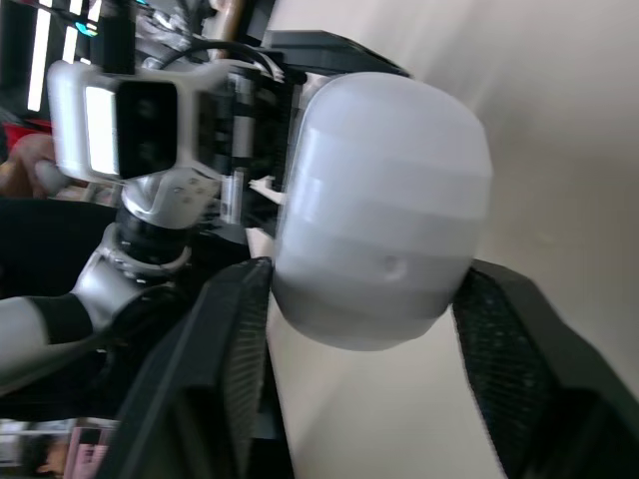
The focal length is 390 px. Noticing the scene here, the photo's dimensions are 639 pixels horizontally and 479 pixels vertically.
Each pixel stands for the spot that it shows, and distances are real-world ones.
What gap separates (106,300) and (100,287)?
1.2cm

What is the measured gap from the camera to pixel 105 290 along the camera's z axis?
330 millimetres

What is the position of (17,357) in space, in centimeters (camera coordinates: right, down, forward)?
(-23.7, 9.0, 30.0)

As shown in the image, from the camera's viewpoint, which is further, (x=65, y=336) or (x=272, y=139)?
(x=65, y=336)

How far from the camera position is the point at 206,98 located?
0.176 meters

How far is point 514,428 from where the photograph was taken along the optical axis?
65 millimetres

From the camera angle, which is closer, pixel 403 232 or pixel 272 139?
pixel 403 232

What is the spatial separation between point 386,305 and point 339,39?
0.123 m

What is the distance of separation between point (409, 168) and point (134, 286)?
0.315 metres

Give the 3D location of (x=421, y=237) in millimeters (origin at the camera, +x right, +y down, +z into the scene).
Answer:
(19, -1, 76)

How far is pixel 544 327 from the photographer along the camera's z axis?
0.210ft

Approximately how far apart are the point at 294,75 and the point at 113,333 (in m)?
0.279

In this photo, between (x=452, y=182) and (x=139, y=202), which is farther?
(x=139, y=202)

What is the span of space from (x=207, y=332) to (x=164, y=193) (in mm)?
238

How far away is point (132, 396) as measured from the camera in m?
0.060

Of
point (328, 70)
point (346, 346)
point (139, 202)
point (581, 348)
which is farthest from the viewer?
point (139, 202)

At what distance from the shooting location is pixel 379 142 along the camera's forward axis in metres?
0.077

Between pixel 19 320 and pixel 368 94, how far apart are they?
35.2cm

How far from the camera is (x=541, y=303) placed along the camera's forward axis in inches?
2.73

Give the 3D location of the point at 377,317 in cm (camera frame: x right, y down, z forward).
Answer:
(1.2, 1.6, 8.3)

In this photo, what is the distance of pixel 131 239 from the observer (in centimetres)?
30.6

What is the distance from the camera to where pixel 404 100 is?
0.267 feet

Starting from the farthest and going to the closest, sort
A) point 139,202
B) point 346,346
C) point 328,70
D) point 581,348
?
point 139,202
point 328,70
point 346,346
point 581,348
